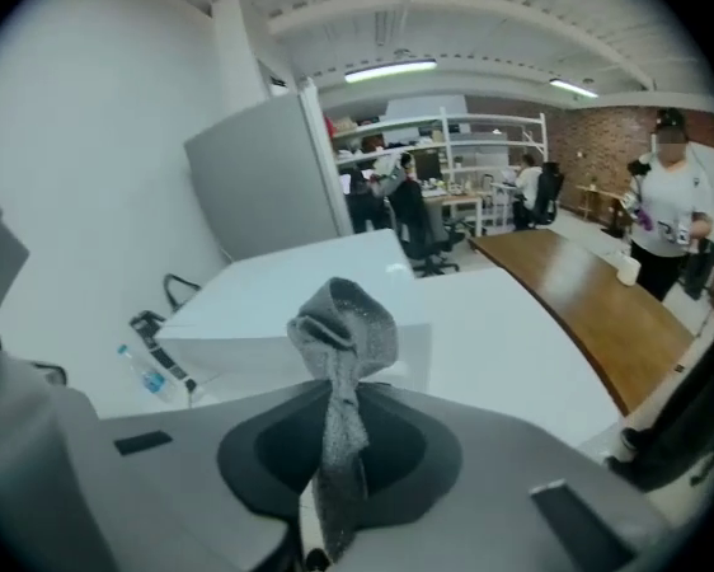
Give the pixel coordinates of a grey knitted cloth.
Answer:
[344, 326]

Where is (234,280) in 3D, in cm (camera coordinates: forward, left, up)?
(38.5, 27.6, 1.3)

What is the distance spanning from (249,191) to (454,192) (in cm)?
246.5

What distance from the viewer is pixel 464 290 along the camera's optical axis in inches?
23.17

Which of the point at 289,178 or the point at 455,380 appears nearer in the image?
the point at 455,380

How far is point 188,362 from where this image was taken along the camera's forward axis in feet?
0.895

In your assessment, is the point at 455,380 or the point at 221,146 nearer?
the point at 455,380

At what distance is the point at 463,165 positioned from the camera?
2.710 meters

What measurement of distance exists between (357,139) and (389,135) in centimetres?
57.6

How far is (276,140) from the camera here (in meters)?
0.553

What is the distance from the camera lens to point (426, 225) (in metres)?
1.519

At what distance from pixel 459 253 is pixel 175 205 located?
2.717 metres

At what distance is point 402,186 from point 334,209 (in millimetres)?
1034

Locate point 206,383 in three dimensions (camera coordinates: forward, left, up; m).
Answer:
(0.308, 0.312, -0.205)

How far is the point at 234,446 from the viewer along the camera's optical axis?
4.2 cm

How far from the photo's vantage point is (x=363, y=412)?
9.0cm

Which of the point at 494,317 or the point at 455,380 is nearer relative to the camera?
the point at 455,380

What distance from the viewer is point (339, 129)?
240.4cm
